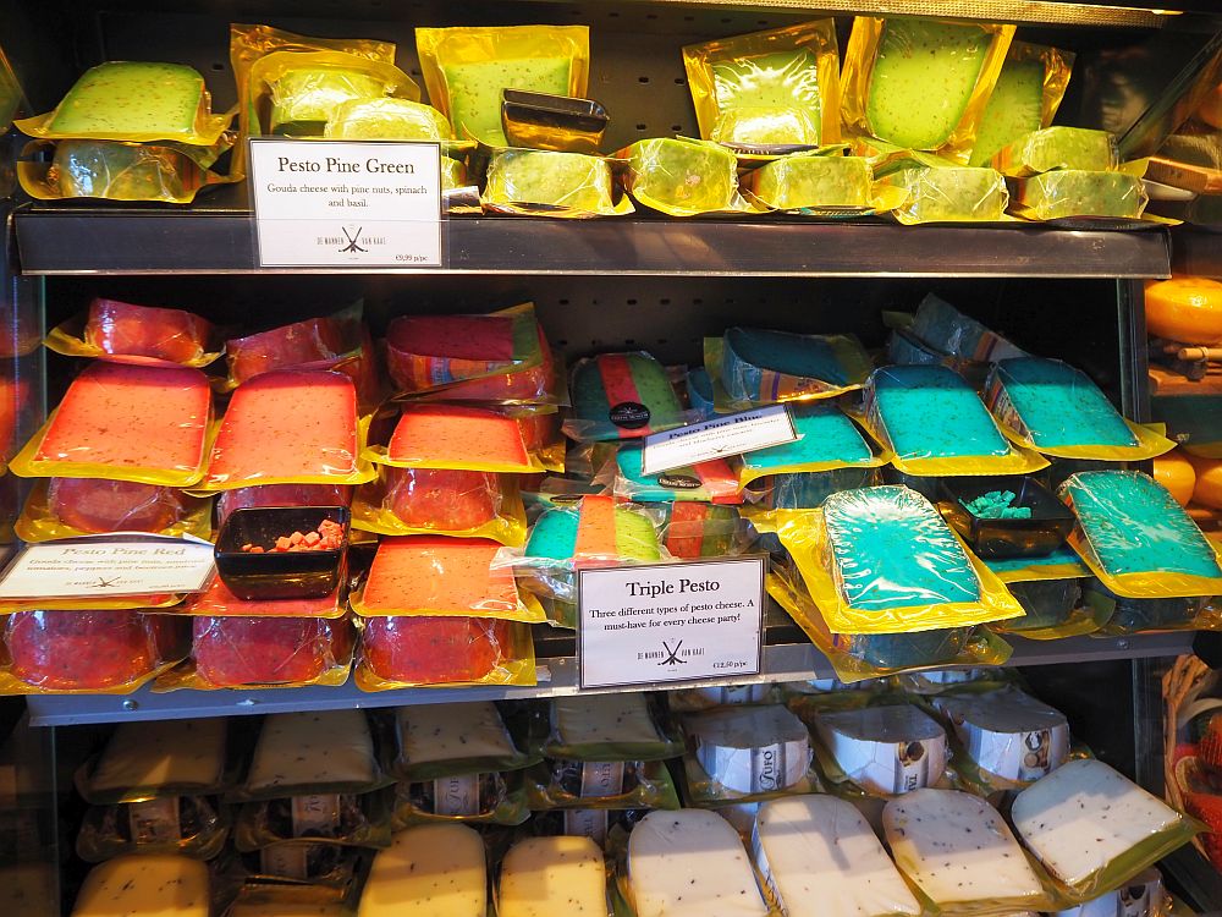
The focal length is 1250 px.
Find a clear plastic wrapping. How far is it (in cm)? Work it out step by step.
Location: (768, 86)
Endpoints: (692, 92), (838, 81)
Apparent span = sqrt((838 - 692)**2 + (92 - 81)**2) = 146 px
True span ~ 11.5 cm
Distance from the camera = focal length * true span / apparent span = 1250 * 11.5 / 146 = 98.5 cm
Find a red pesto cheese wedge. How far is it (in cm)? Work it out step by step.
Location: (132, 419)
Endpoints: (47, 429), (210, 413)
Apparent span = sqrt((210 - 47)**2 + (429 - 413)**2) = 164 px
True span ~ 10.9 cm
Distance from the camera = focal length * true span / apparent span = 1250 * 10.9 / 164 = 83.1 cm
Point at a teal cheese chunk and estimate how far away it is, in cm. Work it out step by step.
Location: (895, 550)
Endpoints: (824, 510), (979, 598)
Apparent span = sqrt((979 - 824)**2 + (598 - 510)**2) = 178 px
True span ~ 12.3 cm
Distance from the camera = focal length * true span / apparent span = 1250 * 12.3 / 178 = 86.4 cm
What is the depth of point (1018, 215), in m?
0.85
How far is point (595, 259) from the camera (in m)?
0.79
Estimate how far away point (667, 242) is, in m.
0.79
